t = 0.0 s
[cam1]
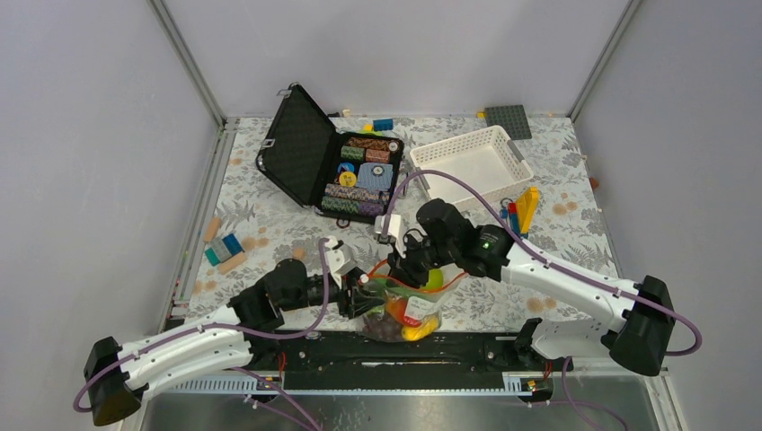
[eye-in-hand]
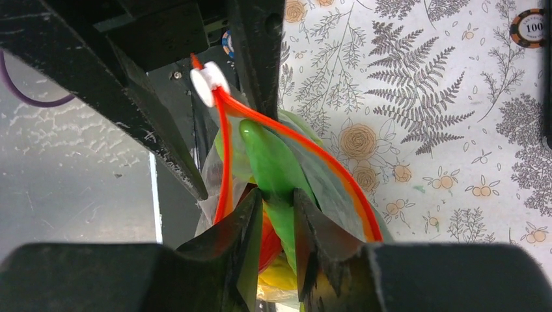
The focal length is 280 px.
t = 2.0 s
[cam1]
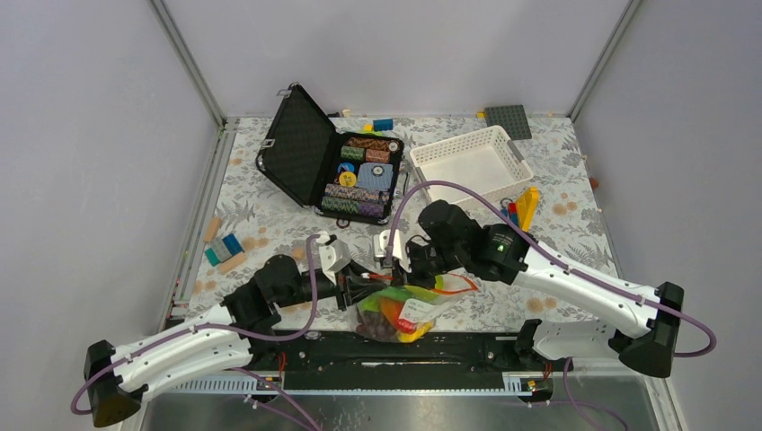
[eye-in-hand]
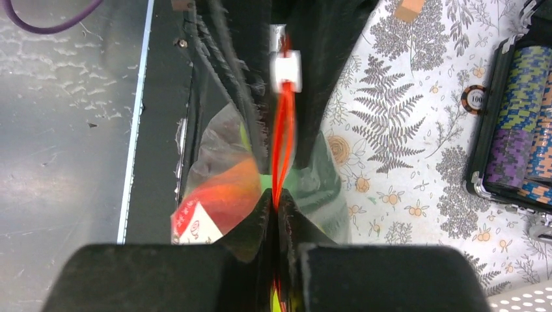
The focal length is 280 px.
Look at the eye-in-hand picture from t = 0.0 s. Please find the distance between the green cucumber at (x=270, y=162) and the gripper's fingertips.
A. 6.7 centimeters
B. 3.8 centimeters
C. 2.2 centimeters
C. 2.2 centimeters
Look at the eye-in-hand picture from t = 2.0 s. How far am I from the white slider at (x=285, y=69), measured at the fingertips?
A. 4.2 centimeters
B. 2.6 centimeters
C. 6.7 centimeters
C. 6.7 centimeters
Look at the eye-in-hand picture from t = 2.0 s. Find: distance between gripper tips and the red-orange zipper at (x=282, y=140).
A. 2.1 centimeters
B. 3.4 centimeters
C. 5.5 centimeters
B. 3.4 centimeters
